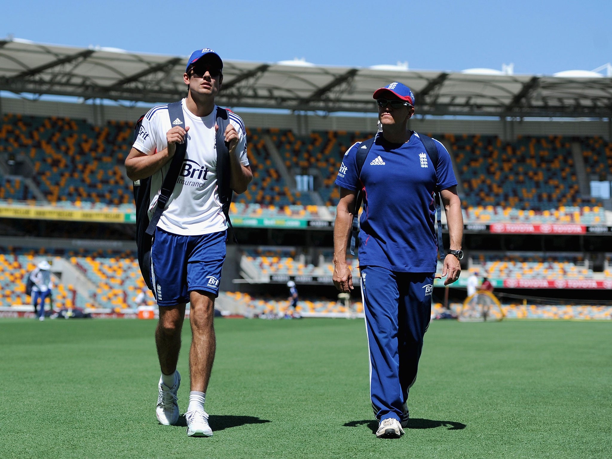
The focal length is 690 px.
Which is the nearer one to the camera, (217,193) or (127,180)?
(217,193)

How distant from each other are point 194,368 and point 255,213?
1361 inches

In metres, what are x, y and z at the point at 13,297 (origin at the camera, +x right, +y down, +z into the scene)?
(-13.82, 3.22, 32.78)

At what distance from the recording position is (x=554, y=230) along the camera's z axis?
37.5 meters

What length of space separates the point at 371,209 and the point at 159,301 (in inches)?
60.9

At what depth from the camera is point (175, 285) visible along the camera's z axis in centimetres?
453

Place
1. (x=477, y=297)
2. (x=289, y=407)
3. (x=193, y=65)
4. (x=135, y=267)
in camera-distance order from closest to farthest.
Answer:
(x=193, y=65)
(x=289, y=407)
(x=477, y=297)
(x=135, y=267)

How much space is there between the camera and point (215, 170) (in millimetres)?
4711

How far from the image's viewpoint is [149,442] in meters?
3.86

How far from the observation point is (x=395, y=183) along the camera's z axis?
4656 mm

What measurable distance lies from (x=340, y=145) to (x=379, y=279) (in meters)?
38.9

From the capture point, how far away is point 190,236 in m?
4.54

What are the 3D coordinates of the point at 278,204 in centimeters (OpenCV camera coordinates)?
(-160, -141, 3984)

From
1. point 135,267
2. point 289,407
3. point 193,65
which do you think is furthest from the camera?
point 135,267

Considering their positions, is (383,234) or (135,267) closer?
(383,234)

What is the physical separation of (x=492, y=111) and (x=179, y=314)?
132 feet

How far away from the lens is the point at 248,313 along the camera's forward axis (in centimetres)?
3569

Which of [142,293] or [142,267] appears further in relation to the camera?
[142,293]

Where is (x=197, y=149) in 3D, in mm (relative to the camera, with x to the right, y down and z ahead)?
(-723, -533, 4648)

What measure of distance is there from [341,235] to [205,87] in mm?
1355

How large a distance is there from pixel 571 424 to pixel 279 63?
32.1m

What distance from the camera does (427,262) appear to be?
15.2 feet

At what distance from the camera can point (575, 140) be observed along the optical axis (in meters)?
43.6
